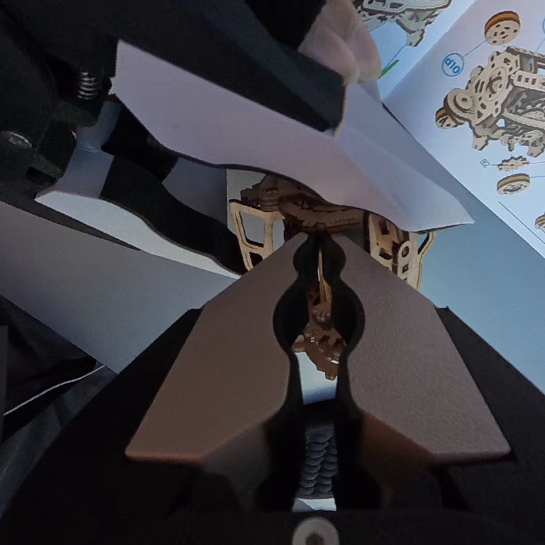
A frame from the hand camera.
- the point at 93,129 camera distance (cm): 13.0
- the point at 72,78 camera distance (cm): 8.5
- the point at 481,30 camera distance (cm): 13.8
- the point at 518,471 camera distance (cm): 5.8
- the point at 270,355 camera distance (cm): 8.4
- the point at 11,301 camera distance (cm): 33.3
